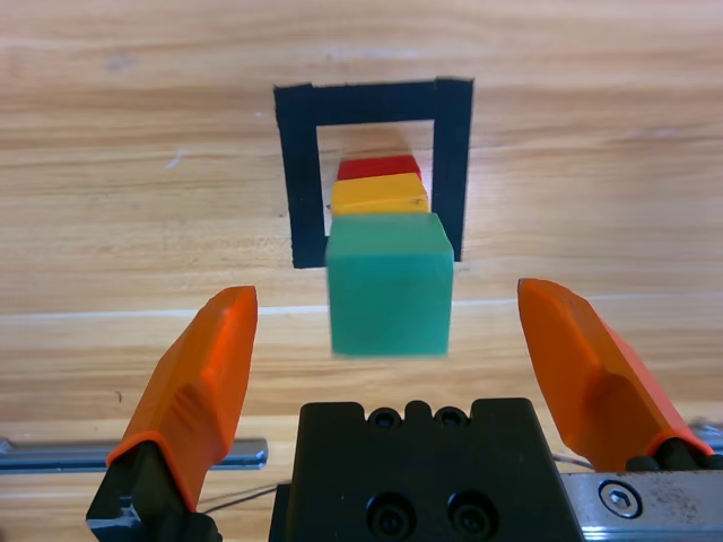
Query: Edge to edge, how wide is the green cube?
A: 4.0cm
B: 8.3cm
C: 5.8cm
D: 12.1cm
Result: A
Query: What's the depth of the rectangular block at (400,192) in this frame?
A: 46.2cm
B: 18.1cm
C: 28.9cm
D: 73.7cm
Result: B
